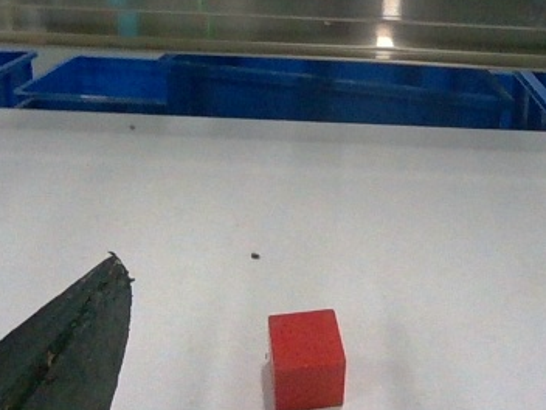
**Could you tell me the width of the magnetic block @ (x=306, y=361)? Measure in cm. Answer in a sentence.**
Side to side, the width of the magnetic block @ (x=306, y=361) is about 3.6 centimeters.

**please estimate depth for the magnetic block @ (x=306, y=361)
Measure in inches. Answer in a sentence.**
The camera is separated from the magnetic block @ (x=306, y=361) by 11.8 inches.

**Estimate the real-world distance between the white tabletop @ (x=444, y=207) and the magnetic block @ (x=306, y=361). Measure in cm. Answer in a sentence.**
From the white tabletop @ (x=444, y=207) to the magnetic block @ (x=306, y=361) it is 20.5 centimeters.

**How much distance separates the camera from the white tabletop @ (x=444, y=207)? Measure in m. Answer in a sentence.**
Along the camera's viewing axis, the white tabletop @ (x=444, y=207) is 0.471 meters out.

